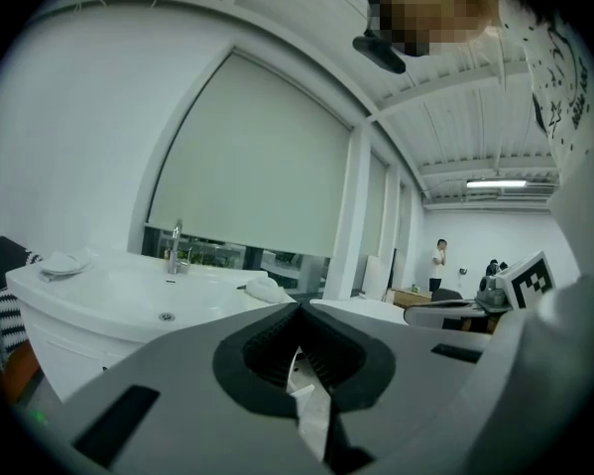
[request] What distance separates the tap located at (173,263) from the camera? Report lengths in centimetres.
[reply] 57.1
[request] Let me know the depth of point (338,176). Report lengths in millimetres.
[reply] 1482
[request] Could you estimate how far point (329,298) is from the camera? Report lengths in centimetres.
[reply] 146.8
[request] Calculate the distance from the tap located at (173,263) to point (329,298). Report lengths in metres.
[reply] 1.372
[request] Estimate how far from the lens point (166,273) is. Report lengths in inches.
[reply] 21.9
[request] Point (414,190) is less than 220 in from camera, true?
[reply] yes
